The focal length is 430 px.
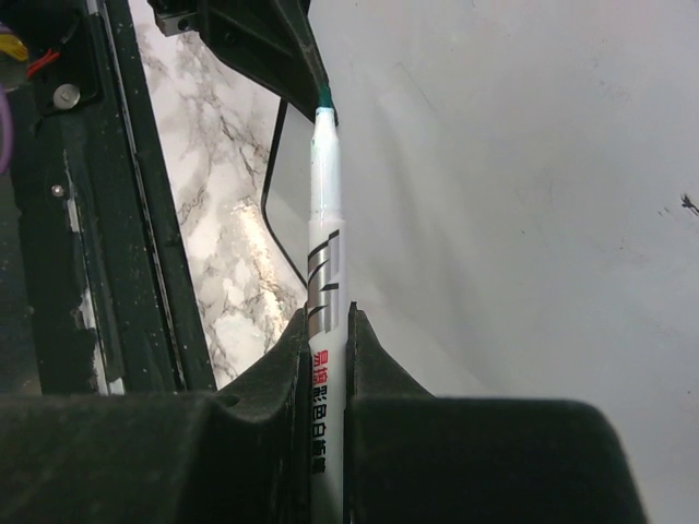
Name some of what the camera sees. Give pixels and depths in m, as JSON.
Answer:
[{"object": "board", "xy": [492, 164], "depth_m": 0.147}, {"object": "white marker", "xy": [324, 218], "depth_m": 0.121}]

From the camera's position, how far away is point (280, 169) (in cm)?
28.3

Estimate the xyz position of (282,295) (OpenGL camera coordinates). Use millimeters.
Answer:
(-61, -27, -373)

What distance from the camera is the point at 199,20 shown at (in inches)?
8.24

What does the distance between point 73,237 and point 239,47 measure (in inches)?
11.80

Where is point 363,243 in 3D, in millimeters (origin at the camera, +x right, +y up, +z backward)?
(6, 11, -242)

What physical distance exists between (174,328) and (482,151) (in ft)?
1.078

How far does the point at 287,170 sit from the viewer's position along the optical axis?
27.3cm

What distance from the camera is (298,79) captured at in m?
0.200

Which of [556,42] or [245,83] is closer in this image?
[556,42]

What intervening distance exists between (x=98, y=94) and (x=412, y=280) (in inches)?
16.15

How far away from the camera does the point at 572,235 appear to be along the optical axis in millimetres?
134

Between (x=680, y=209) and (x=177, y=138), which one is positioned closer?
(x=680, y=209)

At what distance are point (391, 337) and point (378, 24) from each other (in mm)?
174

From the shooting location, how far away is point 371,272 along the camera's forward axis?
0.249m

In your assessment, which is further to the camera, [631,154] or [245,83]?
[245,83]

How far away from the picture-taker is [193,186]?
407mm

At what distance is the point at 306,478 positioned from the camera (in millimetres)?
90
